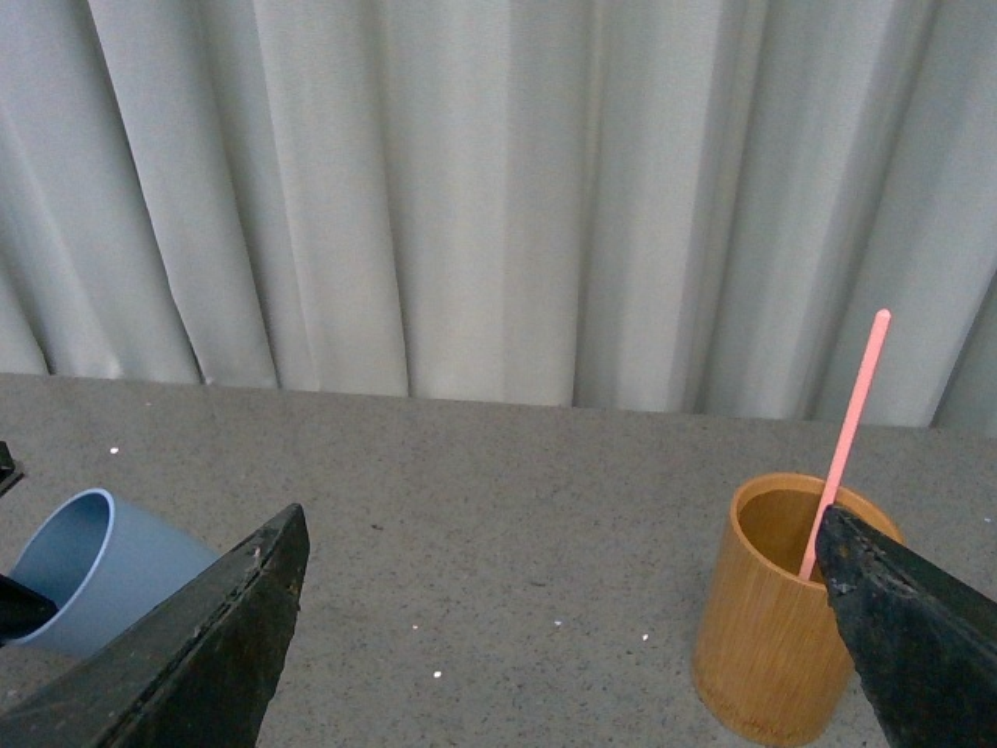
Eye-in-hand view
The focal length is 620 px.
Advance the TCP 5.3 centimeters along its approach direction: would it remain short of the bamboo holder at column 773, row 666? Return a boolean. true
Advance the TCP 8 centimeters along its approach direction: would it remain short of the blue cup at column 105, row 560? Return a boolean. true
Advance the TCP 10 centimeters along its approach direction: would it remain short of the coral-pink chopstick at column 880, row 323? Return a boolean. true
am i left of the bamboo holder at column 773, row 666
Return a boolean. true
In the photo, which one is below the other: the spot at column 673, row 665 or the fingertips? In the photo, the spot at column 673, row 665 is below the fingertips.
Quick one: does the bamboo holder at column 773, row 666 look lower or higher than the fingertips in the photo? In the photo, the bamboo holder at column 773, row 666 appears lower than the fingertips.
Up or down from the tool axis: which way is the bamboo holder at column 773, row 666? In the end effector's frame, pointing straight at the bamboo holder at column 773, row 666 requires the gripper to move down.
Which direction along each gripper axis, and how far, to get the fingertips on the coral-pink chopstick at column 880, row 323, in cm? Move the gripper 18.9 centimeters to the right, 6.4 centimeters down and 21.6 centimeters forward.
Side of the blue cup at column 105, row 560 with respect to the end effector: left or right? Pretty sure it's left.
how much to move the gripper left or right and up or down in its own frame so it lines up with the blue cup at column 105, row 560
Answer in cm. To line the gripper up with the blue cup at column 105, row 560 in its own frame, it should move 19.3 centimeters to the left and 14.7 centimeters down.
